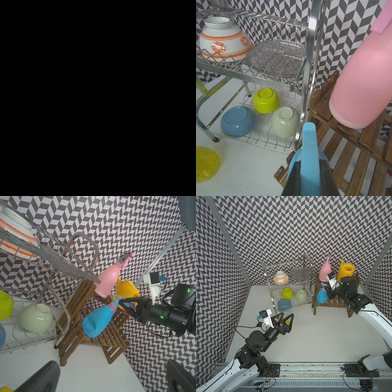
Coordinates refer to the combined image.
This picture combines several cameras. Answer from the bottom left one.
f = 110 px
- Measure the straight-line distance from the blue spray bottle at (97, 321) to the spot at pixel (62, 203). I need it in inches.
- ~18.7 inches
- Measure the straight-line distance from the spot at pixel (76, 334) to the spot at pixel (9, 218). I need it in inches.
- ~14.1 inches
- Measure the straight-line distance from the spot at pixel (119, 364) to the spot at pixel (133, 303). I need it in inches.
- ~18.6 inches
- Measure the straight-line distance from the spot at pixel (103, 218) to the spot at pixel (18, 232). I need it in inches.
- ~16.9 inches
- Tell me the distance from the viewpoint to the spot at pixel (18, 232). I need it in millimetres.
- ~274 millimetres
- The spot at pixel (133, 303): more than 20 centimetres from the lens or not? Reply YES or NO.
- YES
